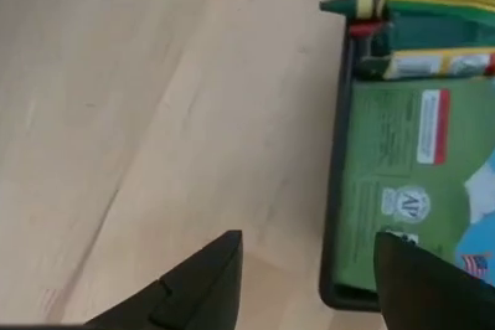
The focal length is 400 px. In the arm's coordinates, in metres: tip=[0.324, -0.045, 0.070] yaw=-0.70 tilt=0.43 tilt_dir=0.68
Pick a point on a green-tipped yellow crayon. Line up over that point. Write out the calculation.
Green-tipped yellow crayon: at (362, 6)
Spot straight below the gripper: (285, 226)
Error right in the image ≈ 0.019 m
Error up in the image ≈ 0.076 m
Image right, in the arm's axes = (cos(yaw), sin(yaw)) = (cos(-0.70), sin(-0.70)) = (0.765, -0.644)
Image up, in the arm's axes = (-sin(yaw), cos(yaw)) = (0.644, 0.765)
Move = error right × image right + error up × image up = 0.019 × (0.765, -0.644) + 0.076 × (0.644, 0.765) = (0.063, 0.046) m
Target = tip + move = (0.324, -0.045) + (0.063, 0.046) = (0.387, 0.001) m
Distance to move = √(0.063² + 0.046²) = 0.078 m
Lined up before the move (within 0.02 m)? 0.078 ≥ 0.02, so no
